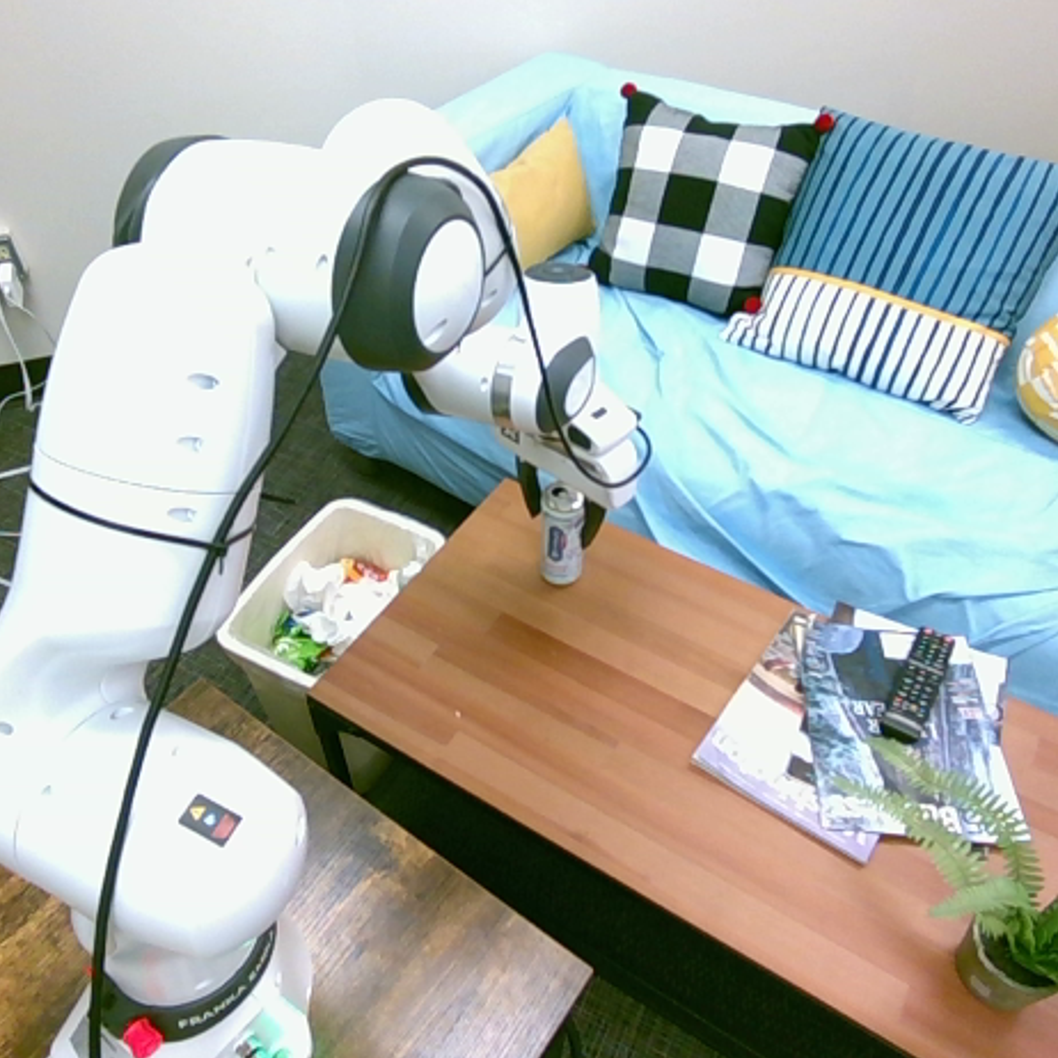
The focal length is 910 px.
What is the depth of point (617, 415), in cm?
95.7
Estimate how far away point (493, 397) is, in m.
0.856
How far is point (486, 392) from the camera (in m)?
0.857
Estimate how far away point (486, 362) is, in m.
0.851
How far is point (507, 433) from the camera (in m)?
1.081
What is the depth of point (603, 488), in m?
0.988
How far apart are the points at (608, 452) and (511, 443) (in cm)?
16.0
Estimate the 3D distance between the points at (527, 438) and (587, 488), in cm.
9.7
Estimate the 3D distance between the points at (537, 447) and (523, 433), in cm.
2.4
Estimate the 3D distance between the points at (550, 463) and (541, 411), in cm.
20.2
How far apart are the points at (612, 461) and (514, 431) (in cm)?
15.5
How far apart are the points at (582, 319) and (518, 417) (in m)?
0.119
